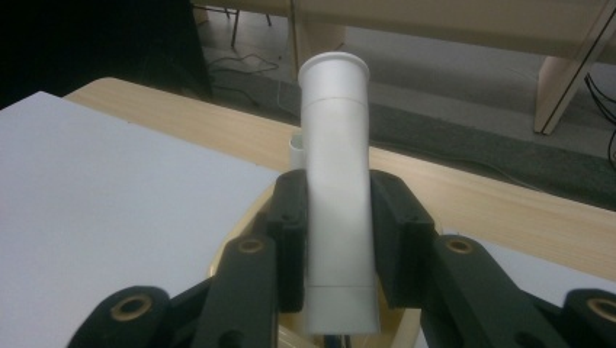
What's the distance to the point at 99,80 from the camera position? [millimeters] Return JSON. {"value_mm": 536}
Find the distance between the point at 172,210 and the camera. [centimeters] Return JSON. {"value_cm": 29.8}
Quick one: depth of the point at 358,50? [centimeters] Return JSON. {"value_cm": 210.0}
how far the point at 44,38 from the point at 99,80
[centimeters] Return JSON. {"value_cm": 73.3}
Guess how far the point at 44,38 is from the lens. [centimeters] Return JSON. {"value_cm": 100.7}
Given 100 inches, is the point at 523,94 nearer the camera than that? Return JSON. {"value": true}
